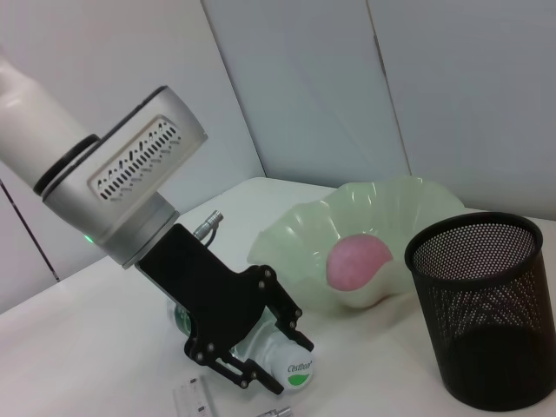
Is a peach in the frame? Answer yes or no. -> Yes
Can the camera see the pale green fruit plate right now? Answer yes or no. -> Yes
